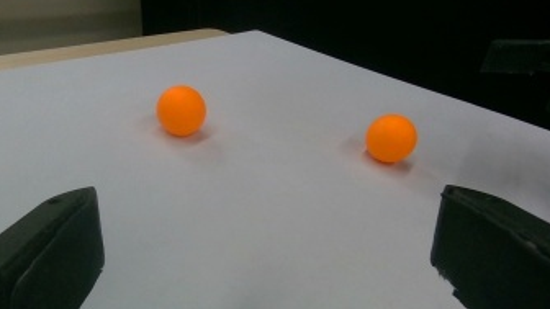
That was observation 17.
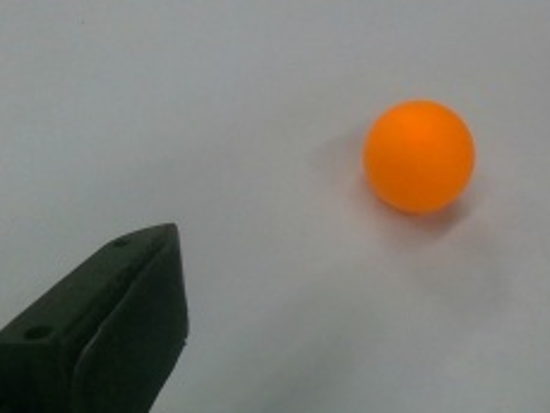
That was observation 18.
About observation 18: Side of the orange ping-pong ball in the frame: right.
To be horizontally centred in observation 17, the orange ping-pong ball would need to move left.
